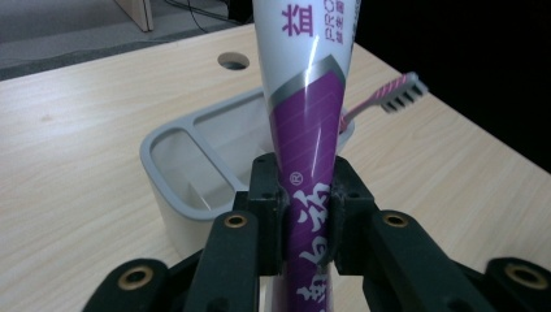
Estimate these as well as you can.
Of point [490, 159] and the pink-striped toothbrush @ [384, 99], which is a longer way from the camera? point [490, 159]
How far off is point [296, 217] from whoever took this picture (meters)? Round it. Number only. 0.08
Which lies at the greater depth: point [304, 112] or point [454, 239]? point [454, 239]
What depth does the camera see point [213, 22] at (meters)? Round it. Number only. 1.69
